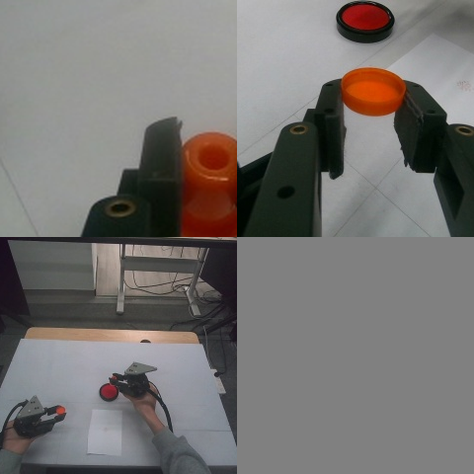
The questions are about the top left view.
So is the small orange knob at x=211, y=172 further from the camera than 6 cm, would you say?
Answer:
Yes
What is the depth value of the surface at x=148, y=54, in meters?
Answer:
Roughly 0.291 m
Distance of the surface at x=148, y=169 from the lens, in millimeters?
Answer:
Roughly 77 mm
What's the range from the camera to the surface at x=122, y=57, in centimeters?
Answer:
Roughly 29.3 cm
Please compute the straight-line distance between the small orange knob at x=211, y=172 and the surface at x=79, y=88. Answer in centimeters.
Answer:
Roughly 19.3 cm
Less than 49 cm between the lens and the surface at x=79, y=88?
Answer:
Yes
